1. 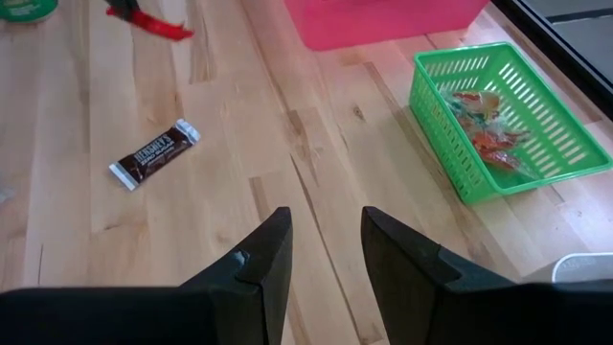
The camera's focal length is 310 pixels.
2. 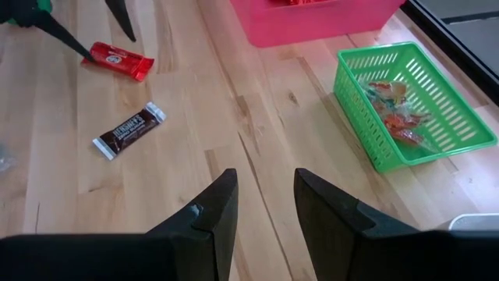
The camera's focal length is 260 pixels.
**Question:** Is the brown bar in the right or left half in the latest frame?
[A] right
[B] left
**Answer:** B

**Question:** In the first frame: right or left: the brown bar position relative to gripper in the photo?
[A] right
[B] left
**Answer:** B

